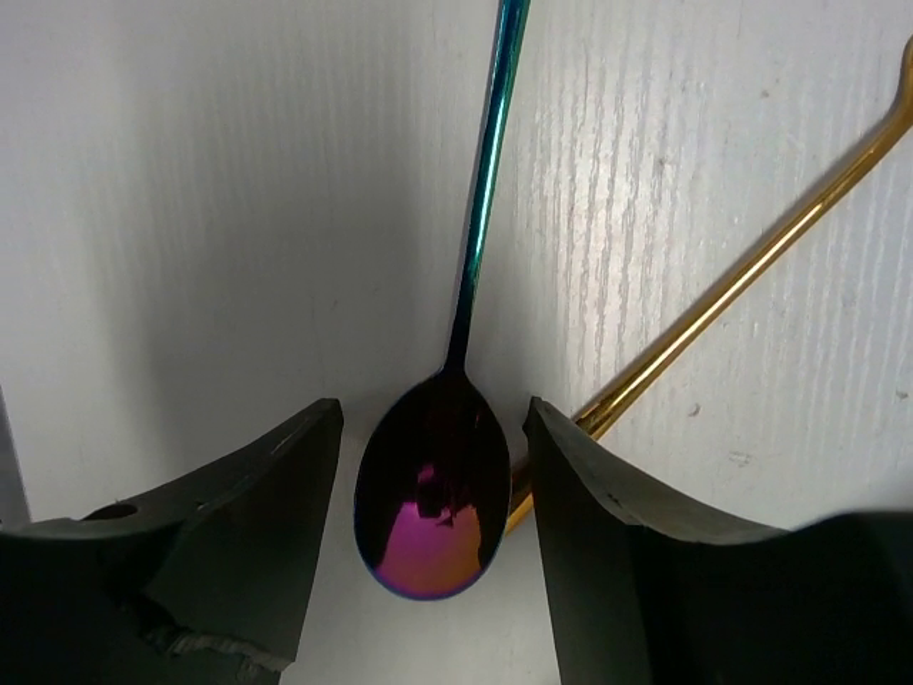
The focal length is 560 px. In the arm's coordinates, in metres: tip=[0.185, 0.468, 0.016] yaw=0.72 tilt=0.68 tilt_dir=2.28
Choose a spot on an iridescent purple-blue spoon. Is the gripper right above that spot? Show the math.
Iridescent purple-blue spoon: pixel (432, 500)
Where the gripper would land: (433, 413)
Error right in the image ~ 0.000 m
Error up in the image ~ -0.018 m
Image right, in the arm's axes = (cos(yaw), sin(yaw)) = (cos(0.72), sin(0.72)) = (0.752, 0.659)
Image up, in the arm's axes = (-sin(yaw), cos(yaw)) = (-0.659, 0.752)
Move = error right * image right + error up * image up = 0.000 * (0.752, 0.659) + (-0.018) * (-0.659, 0.752) = (0.012, -0.014) m
Target = tip + move = (0.185, 0.468) + (0.012, -0.014) = (0.197, 0.454) m
Distance to move = sqrt(0.012**2 + (-0.014)**2) = 0.018 m
Lined up (within 0.02 m)? 0.018 < 0.02, so yes
